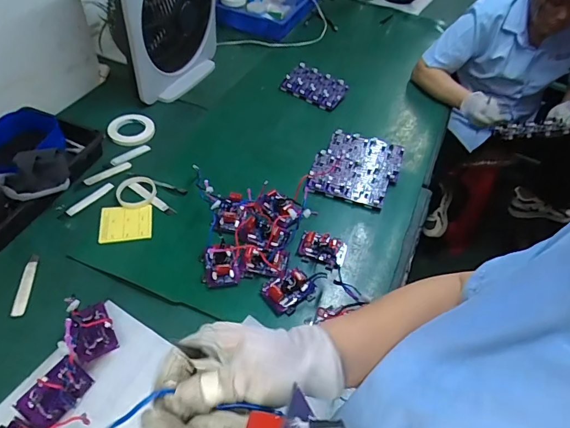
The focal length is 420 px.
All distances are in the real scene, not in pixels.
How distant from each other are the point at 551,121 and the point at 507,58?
0.856 feet

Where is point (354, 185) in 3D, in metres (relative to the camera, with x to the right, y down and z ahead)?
(0.169, -0.069, 1.025)

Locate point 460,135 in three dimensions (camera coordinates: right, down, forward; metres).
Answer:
(0.603, -0.270, 1.451)

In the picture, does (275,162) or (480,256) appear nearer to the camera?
(275,162)

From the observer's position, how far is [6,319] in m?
0.75

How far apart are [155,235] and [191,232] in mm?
78

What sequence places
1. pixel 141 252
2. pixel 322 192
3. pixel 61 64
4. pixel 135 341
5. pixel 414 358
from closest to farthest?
pixel 414 358 < pixel 135 341 < pixel 141 252 < pixel 322 192 < pixel 61 64

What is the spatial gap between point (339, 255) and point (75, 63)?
936mm

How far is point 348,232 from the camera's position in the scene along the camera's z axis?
94.9cm

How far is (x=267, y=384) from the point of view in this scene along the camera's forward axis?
0.906 feet

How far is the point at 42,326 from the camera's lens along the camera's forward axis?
0.75m

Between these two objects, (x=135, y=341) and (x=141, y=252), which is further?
(x=141, y=252)

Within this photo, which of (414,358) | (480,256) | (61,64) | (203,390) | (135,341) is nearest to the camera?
(203,390)

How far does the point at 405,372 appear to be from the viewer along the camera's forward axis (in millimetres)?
309

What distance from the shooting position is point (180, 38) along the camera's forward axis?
44.63 inches

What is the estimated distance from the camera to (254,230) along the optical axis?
2.961 feet

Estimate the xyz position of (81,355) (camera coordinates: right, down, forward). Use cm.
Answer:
(-33.7, 23.4, 67.9)

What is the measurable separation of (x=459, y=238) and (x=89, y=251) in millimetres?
1512

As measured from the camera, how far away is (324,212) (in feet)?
3.15

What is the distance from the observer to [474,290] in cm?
37.4

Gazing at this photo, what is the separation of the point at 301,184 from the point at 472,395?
795 millimetres

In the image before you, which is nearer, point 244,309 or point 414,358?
point 414,358

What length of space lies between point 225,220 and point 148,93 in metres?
0.53
